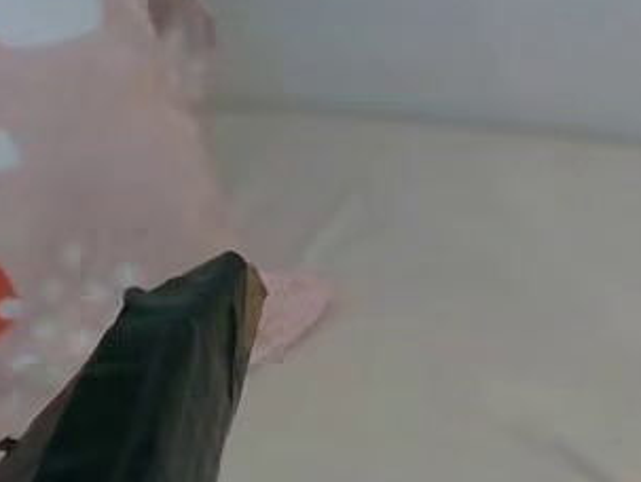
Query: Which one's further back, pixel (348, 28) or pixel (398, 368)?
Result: pixel (348, 28)
